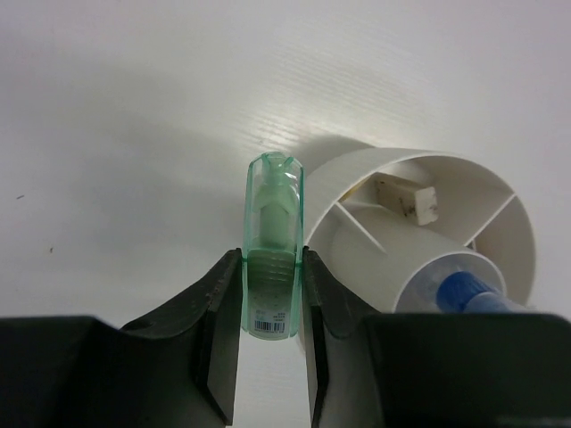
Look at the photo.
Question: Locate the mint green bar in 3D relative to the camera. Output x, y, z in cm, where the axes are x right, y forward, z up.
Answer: (-0.6, 13.0, 0.3)

